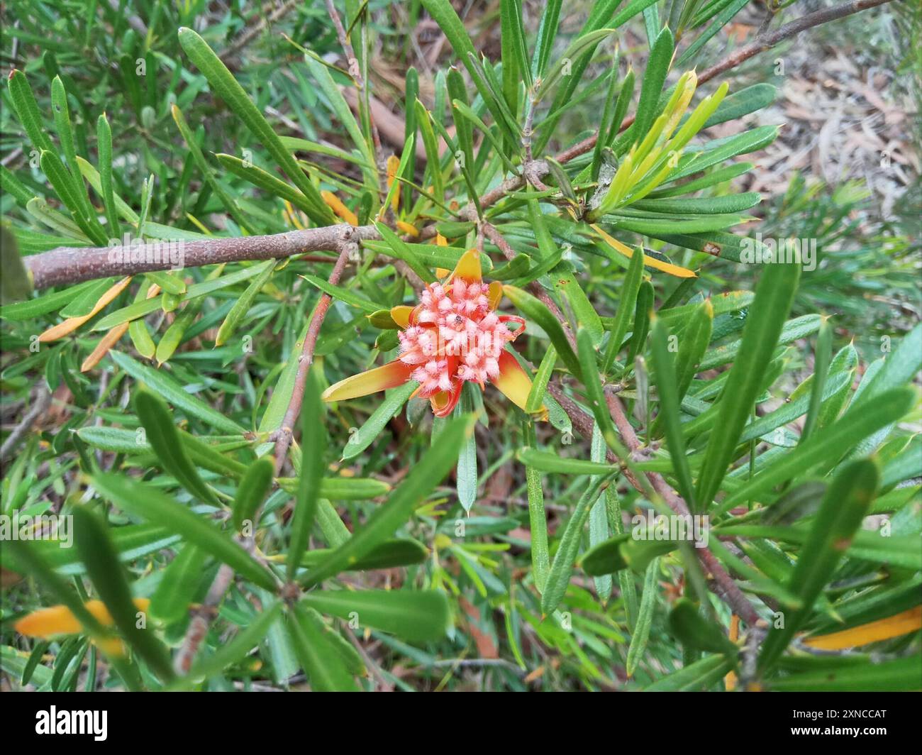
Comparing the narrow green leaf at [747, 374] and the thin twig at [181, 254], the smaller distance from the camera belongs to the narrow green leaf.
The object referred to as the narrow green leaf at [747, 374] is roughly 0.05 m long.
